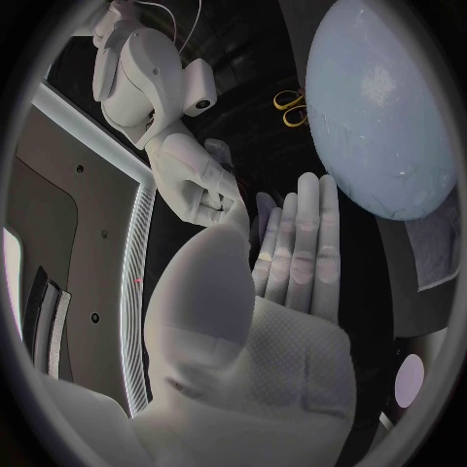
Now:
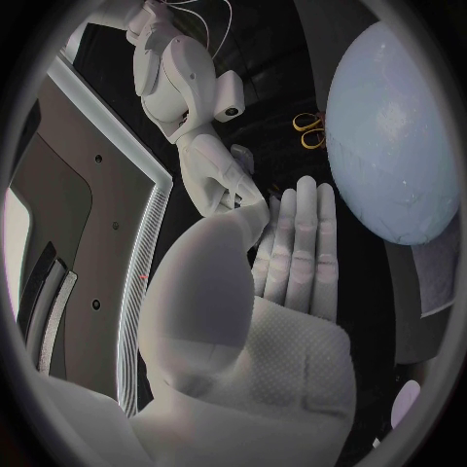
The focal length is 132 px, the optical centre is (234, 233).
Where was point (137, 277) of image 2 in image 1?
[132, 282]
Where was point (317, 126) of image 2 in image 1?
[299, 103]
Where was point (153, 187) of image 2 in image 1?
[138, 187]
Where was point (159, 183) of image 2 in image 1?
[143, 182]
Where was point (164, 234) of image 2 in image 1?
[154, 234]
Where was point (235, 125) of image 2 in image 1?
[217, 112]
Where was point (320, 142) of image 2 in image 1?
[303, 119]
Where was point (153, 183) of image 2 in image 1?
[137, 183]
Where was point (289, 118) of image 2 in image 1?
[270, 98]
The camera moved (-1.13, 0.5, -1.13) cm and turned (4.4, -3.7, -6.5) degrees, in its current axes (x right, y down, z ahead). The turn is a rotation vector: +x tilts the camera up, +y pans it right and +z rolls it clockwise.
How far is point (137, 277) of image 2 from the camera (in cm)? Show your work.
Same point in image 1: (132, 282)
Lens distortion: too large to triangulate
Depth by eye ~ 110.8 cm
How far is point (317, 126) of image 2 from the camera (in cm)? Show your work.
Same point in image 1: (299, 103)
Lens distortion: too large to triangulate
Depth by eye ~ 27.8 cm
